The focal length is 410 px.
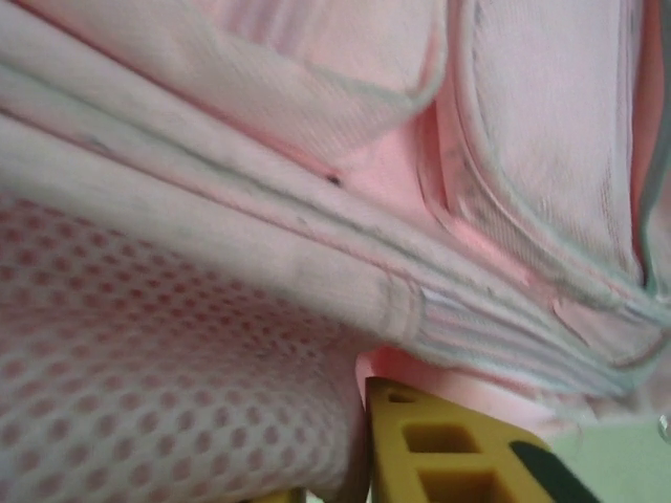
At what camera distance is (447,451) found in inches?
2.87

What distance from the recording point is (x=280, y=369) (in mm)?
64

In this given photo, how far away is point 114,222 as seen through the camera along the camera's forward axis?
65 millimetres

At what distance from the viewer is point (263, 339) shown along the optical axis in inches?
2.73

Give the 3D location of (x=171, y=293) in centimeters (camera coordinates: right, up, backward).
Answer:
(-2.6, -0.7, -6.6)

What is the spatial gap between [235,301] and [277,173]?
0.085 feet

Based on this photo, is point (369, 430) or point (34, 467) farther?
point (369, 430)

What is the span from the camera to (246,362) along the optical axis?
6.2 centimetres

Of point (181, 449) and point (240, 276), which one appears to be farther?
point (240, 276)

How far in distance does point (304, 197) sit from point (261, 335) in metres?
0.029

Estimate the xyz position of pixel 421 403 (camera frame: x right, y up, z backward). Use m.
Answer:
(0.017, -0.029, -0.077)

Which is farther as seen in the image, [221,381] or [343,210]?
[343,210]

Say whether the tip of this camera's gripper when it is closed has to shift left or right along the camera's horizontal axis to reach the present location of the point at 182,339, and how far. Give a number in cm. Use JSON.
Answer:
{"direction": "left", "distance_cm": 2.3}

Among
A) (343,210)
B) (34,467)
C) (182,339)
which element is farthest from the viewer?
(343,210)

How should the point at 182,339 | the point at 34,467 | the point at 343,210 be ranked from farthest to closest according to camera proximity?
1. the point at 343,210
2. the point at 182,339
3. the point at 34,467

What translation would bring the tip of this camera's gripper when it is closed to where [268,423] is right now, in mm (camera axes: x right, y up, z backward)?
(-9, 11, 41)

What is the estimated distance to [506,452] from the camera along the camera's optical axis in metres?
0.061

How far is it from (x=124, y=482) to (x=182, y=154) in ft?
0.172

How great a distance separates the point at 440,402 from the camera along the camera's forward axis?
77mm

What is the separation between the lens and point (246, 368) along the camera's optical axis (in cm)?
6.0

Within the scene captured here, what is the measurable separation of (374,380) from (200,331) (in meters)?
0.042

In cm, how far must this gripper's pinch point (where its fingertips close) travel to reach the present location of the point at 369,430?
2.3

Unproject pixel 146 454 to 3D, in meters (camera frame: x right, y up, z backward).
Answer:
(-0.020, -0.023, -0.044)

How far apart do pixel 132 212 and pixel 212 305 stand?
2.0 centimetres

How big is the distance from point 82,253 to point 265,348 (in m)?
0.031

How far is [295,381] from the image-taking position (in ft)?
0.206
